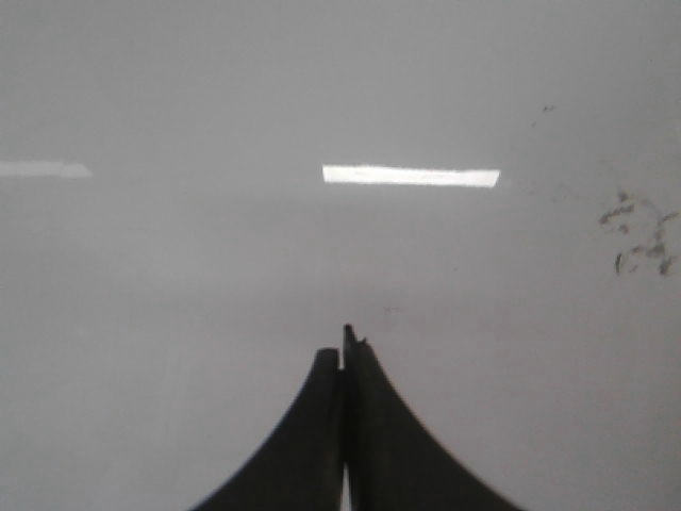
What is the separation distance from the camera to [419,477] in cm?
6.7

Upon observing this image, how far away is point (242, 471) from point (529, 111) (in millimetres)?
343

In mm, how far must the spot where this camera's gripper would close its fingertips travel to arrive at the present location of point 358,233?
262

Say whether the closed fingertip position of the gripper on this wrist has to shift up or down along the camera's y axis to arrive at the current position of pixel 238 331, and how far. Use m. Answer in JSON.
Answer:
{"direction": "down", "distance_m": 0.033}

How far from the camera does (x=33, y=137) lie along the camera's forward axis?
1.250ft

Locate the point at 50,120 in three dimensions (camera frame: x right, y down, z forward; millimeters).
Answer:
(-205, -88, 378)

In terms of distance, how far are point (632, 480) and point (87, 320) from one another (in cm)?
41.7

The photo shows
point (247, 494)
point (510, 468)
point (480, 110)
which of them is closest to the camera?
point (247, 494)

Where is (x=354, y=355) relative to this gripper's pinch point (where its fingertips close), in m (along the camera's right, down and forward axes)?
(0.001, -0.007, 0.003)

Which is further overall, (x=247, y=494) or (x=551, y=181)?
(x=551, y=181)

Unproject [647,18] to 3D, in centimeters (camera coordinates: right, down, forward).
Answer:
(20.4, -14.8, 34.7)

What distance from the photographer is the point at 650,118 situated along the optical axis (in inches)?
13.94

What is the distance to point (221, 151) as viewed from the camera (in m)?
0.374

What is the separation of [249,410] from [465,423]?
160 millimetres

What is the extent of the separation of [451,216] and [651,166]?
5.38 inches

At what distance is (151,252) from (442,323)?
0.218 metres

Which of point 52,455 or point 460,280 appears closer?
point 460,280

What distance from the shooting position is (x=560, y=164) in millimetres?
361

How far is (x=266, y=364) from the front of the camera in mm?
390

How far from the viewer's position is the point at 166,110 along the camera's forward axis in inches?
14.65

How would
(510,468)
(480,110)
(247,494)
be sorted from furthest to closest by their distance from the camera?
(510,468), (480,110), (247,494)

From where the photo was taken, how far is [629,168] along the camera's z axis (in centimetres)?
35.9

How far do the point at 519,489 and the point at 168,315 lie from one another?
289 millimetres

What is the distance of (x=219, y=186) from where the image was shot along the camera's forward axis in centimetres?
37.7

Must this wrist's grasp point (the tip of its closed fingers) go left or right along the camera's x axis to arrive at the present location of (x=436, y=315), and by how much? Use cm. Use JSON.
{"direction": "right", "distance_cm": 6.9}

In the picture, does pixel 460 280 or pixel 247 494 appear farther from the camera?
pixel 460 280

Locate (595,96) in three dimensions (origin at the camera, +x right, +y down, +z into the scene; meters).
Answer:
(0.173, -0.098, 0.354)
